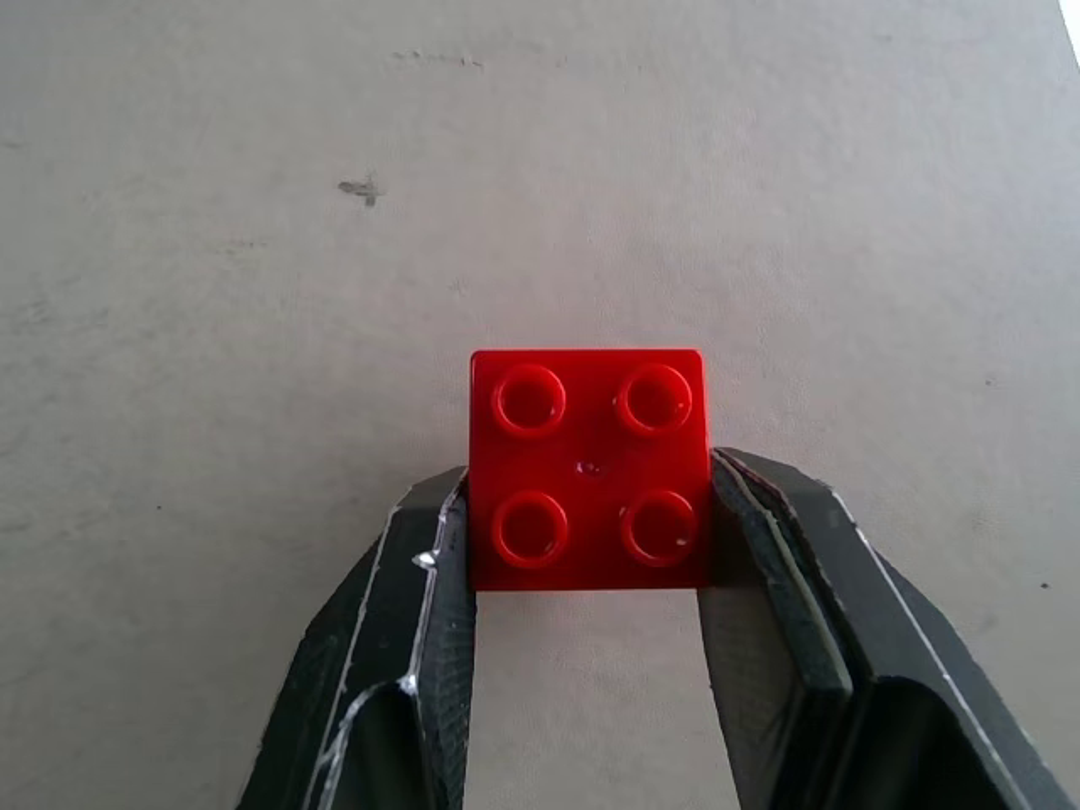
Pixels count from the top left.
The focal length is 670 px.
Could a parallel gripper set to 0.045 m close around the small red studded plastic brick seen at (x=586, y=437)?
Yes
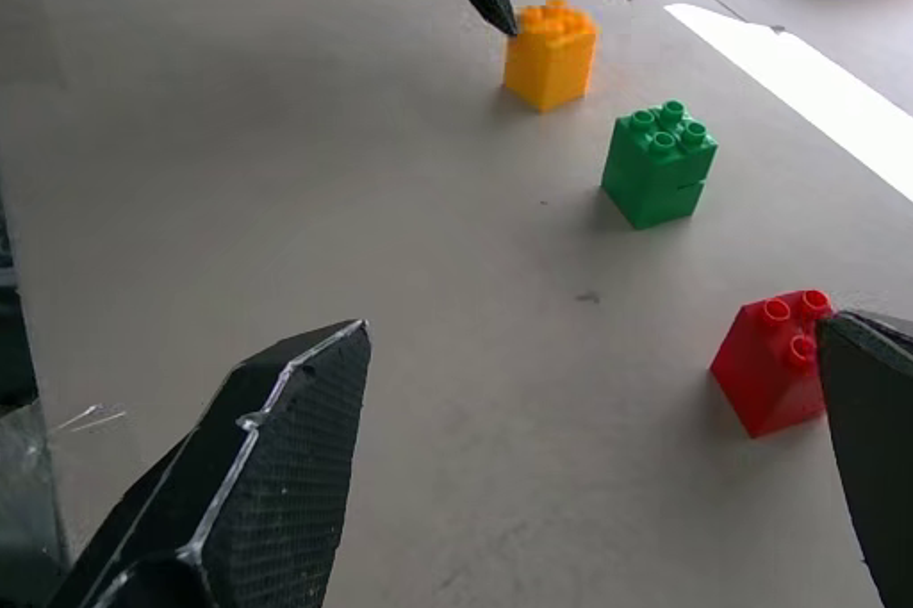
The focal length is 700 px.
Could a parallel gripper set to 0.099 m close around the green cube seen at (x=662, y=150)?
Yes
